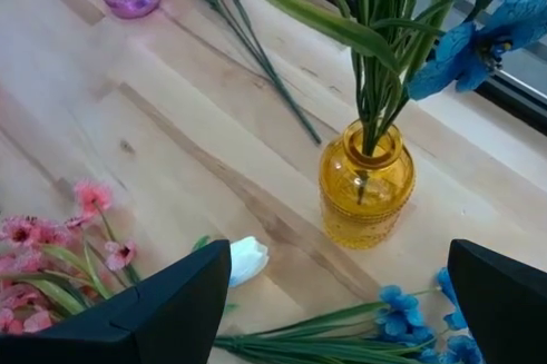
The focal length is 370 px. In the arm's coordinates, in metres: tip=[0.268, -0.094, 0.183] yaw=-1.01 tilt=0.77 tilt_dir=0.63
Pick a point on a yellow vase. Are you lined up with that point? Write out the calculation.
Yellow vase: at (367, 184)
Spot straight below the gripper: (351, 324)
Offset right in the picture: about 0.012 m
Offset up in the picture: about 0.073 m
Picture right, in the arm's axes = (cos(yaw), sin(yaw)) = (cos(-1.01), sin(-1.01)) = (0.532, -0.847)
Picture up, in the arm's axes = (-sin(yaw), cos(yaw)) = (0.847, 0.532)
Move = offset right * picture right + offset up * picture up = 0.012 * (0.532, -0.847) + 0.073 * (0.847, 0.532) = (0.068, 0.029) m
Target = tip + move = (0.268, -0.094) + (0.068, 0.029) = (0.336, -0.065) m
Length of the move = sqrt(0.068^2 + 0.029^2) = 0.074 m
Lined up (within 0.02 m)? 0.074 >= 0.02, so no
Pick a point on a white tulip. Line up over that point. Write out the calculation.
White tulip: at (247, 251)
Spot straight below the gripper: (351, 324)
Offset right in the picture: about -0.080 m
Offset up in the picture: about 0.053 m
Picture right, in the arm's axes = (cos(yaw), sin(yaw)) = (cos(-1.01), sin(-1.01)) = (0.532, -0.847)
Picture up, in the arm's axes = (-sin(yaw), cos(yaw)) = (0.847, 0.532)
Move = offset right * picture right + offset up * picture up = -0.080 * (0.532, -0.847) + 0.053 * (0.847, 0.532) = (0.002, 0.096) m
Target = tip + move = (0.268, -0.094) + (0.002, 0.096) = (0.270, 0.002) m
Length of the move = sqrt(0.002^2 + 0.096^2) = 0.096 m
Lined up to begin with (within 0.02 m)? 0.096 >= 0.02, so no
